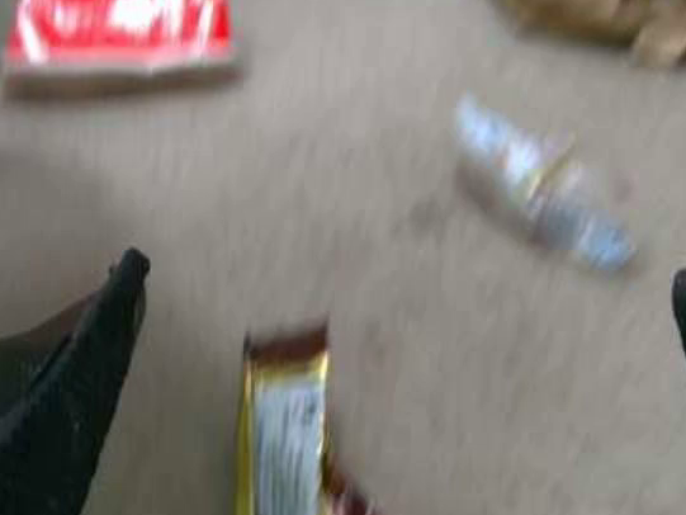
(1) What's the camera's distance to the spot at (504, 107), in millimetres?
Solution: 384 millimetres.
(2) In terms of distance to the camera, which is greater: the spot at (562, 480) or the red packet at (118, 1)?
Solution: The red packet at (118, 1).
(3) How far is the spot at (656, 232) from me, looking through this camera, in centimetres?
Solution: 31.7 centimetres.
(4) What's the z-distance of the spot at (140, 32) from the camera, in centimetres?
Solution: 40.8 centimetres.
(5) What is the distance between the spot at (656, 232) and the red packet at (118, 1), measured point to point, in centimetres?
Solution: 34.2 centimetres.
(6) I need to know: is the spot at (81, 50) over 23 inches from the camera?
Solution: No.
